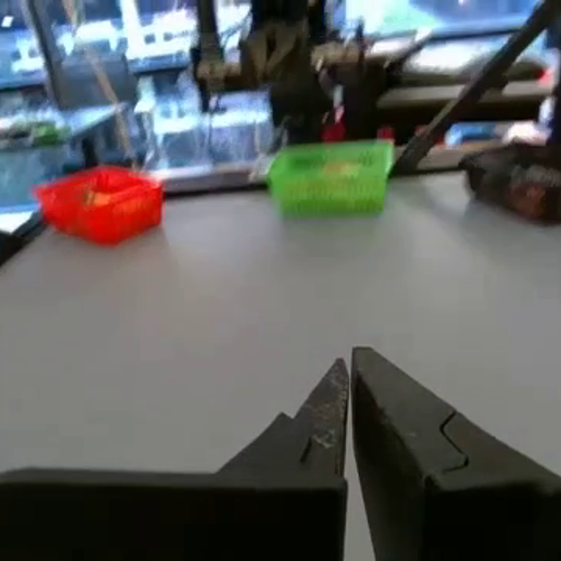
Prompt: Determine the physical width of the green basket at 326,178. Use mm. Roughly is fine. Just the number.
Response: 141

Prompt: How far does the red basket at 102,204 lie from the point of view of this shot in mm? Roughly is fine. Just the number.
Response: 584

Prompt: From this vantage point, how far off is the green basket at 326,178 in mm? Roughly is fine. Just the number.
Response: 604

